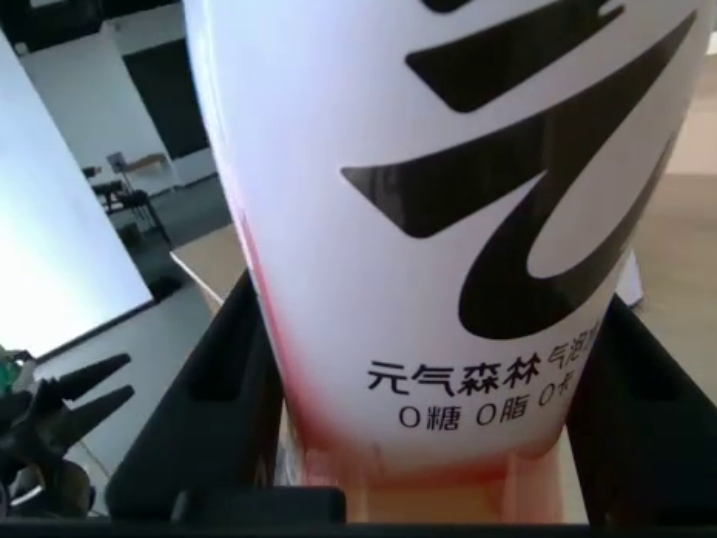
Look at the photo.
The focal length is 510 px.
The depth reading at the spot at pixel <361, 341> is 6.8 cm.
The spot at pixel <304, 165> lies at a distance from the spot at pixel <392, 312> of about 2.2 cm.
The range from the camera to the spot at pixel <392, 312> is 6.4 cm.
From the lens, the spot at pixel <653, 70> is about 5.0 cm away.
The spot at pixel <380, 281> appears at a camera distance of 6.1 cm.
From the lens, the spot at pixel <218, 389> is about 8.6 cm away.
